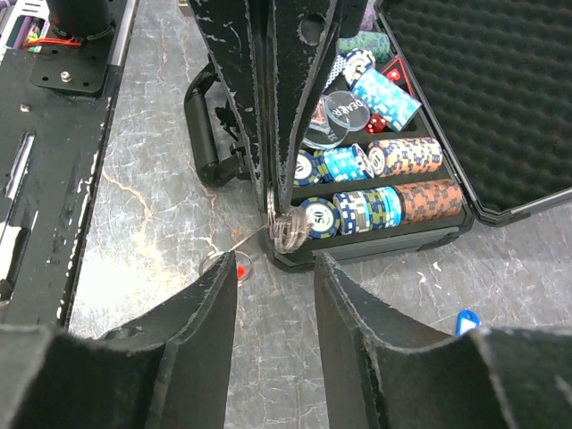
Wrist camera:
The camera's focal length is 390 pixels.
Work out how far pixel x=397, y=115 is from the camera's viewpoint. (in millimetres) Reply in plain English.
The distance between the lens and pixel x=397, y=115 is 403 mm.
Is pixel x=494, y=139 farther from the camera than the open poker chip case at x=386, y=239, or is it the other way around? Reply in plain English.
When pixel x=494, y=139 and the open poker chip case at x=386, y=239 are compared by camera distance, the farther is pixel x=494, y=139.
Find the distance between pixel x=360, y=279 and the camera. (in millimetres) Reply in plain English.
Pixel x=360, y=279 has a depth from the camera of 387 mm.
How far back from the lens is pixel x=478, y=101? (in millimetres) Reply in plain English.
From the look of it, pixel x=478, y=101 is 436 mm from the camera.
